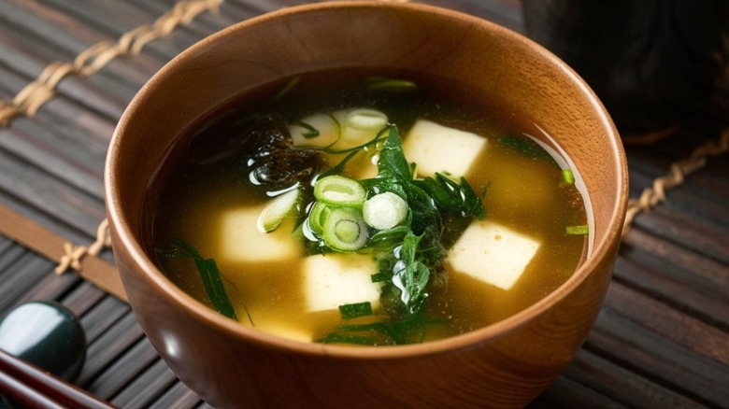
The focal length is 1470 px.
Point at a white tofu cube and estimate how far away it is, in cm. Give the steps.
Pixel: (493, 253)
Opposite edges: (449, 250), (534, 255)
Size in the image = sqrt((534 - 449)^2 + (255 - 250)^2) = 85 px
Actual size ≈ 2.0 cm
Depth = focal length * actual size / size in the image = 1470 * 2.0 / 85 = 34.6 cm
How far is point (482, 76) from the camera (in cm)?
36.6
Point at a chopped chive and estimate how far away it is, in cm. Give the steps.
Pixel: (209, 279)
Opposite edges: (181, 240), (235, 319)
Size in the image = sqrt((235 - 181)^2 + (319 - 240)^2) = 96 px
Actual size ≈ 2.2 cm
Depth = focal length * actual size / size in the image = 1470 * 2.2 / 96 = 33.7 cm
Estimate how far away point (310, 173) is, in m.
0.36
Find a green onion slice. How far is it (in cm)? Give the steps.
Pixel: (339, 191)
Opposite edges: (314, 187), (365, 196)
Size in the image = sqrt((365 - 314)^2 + (196 - 187)^2) = 52 px
Actual size ≈ 1.2 cm
Depth = focal length * actual size / size in the image = 1470 * 1.2 / 52 = 33.9 cm
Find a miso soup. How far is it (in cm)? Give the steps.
Pixel: (365, 208)
Opposite edges: (145, 204), (586, 212)
Size in the image = sqrt((586 - 145)^2 + (212 - 204)^2) = 441 px
Actual size ≈ 10.4 cm
Depth = focal length * actual size / size in the image = 1470 * 10.4 / 441 = 34.7 cm
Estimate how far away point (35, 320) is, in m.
0.35
